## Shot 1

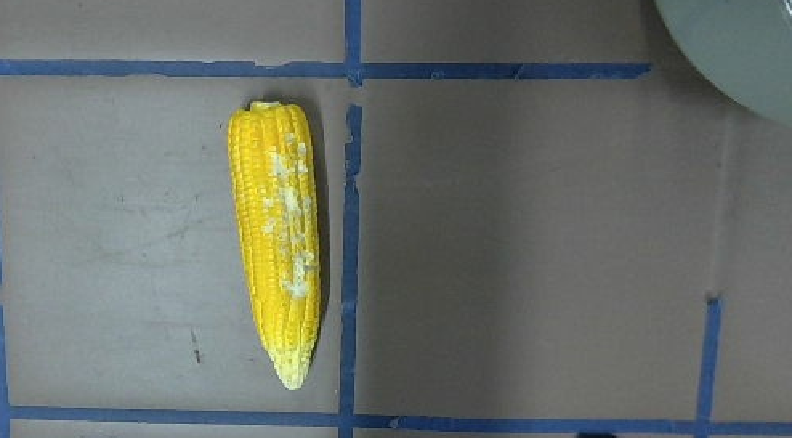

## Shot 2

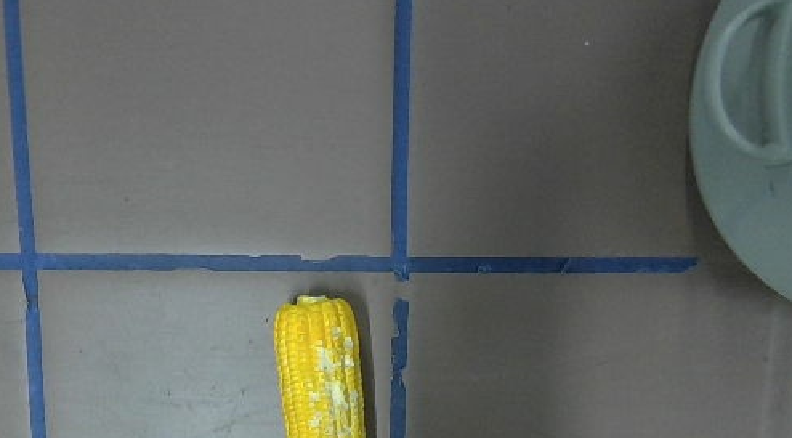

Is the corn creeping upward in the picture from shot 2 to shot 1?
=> yes
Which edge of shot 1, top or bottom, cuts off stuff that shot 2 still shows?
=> top
